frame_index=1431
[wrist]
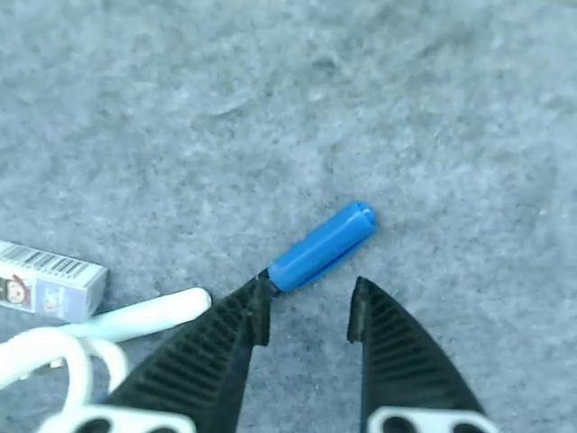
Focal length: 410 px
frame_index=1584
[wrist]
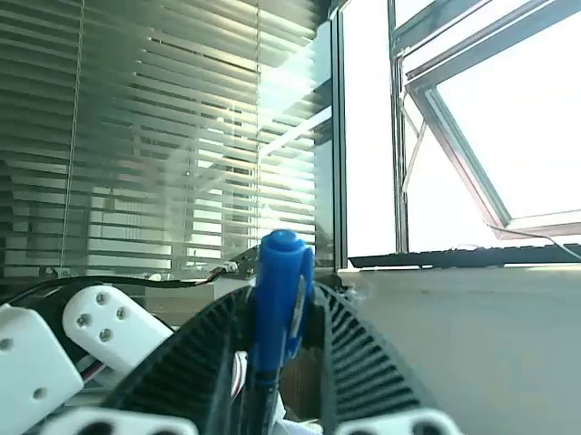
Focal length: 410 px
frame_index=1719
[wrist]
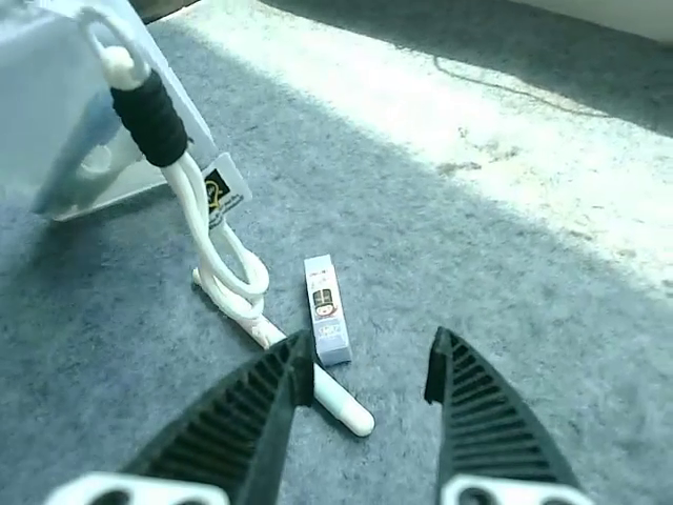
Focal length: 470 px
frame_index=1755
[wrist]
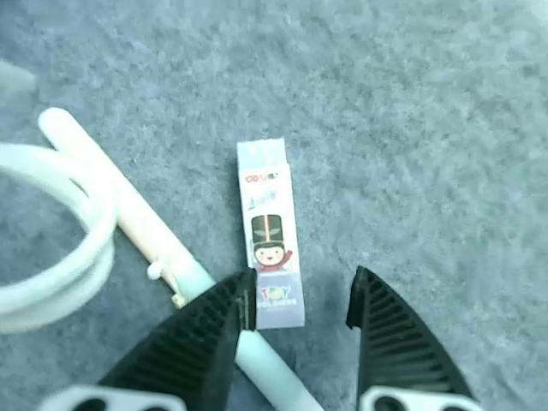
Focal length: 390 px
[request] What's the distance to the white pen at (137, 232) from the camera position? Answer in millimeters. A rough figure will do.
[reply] Approx. 140mm
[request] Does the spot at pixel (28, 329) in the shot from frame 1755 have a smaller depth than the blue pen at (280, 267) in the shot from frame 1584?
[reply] Nope
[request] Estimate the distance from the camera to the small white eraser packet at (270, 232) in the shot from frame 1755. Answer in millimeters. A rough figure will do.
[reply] Approx. 135mm
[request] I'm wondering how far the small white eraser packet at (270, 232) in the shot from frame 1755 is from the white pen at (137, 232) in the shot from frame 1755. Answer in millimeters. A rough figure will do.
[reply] Approx. 48mm
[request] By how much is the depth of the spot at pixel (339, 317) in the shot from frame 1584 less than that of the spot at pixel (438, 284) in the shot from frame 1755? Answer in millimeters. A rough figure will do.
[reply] 35mm
